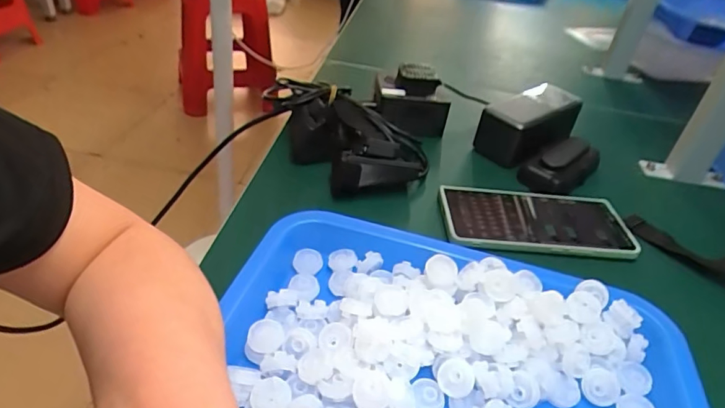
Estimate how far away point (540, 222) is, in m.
0.420
